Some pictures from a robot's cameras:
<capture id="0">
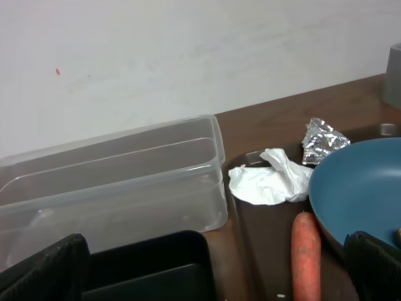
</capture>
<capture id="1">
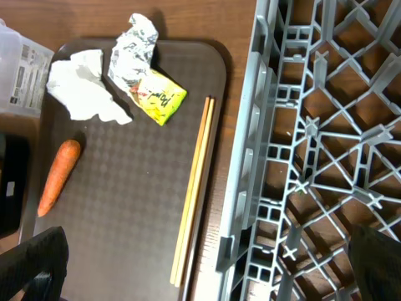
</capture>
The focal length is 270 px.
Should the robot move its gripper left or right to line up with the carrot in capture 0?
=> Right.
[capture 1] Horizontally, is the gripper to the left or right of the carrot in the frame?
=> Right.
